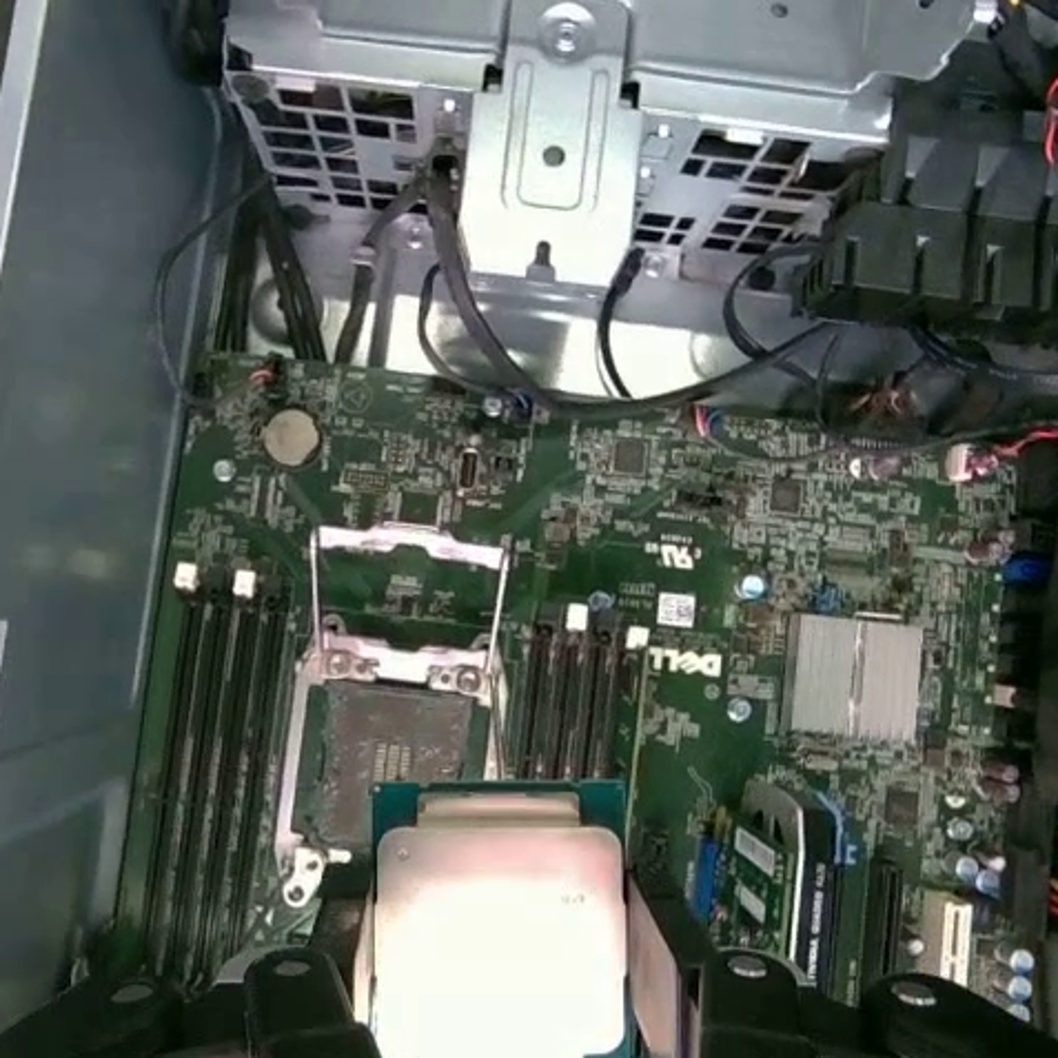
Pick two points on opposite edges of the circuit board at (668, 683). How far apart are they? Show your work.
Physical span ≈ 30.0 cm
Edge pixels: (151, 666), (987, 694)
Span in pixels = √((987 − 151)² + (694 − 666)²) = 836 px
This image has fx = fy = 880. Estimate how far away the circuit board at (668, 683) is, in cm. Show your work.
Distance = focal length × physical span / span in pixels = 880 × 30.0 / 836 = 31.6 cm
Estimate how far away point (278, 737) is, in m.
0.313
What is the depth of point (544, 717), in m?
0.311
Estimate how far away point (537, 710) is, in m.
0.310
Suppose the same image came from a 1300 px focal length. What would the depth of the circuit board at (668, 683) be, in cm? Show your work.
Distance = focal length × physical span / span in pixels = 1300 × 30.0 / 836 = 46.7 cm
